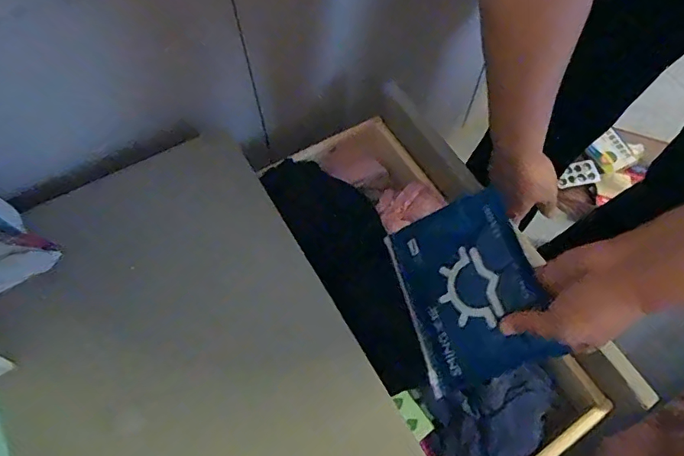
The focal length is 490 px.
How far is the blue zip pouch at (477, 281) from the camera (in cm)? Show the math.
Edge pixels: (436, 209), (500, 375)
Real size ≈ 16.0 cm
Size in the image = √((500 - 436)² + (375 - 209)²) = 178 px
Distance = focal length · real size / size in the image = 490 · 16.0 / 178 = 44.0 cm
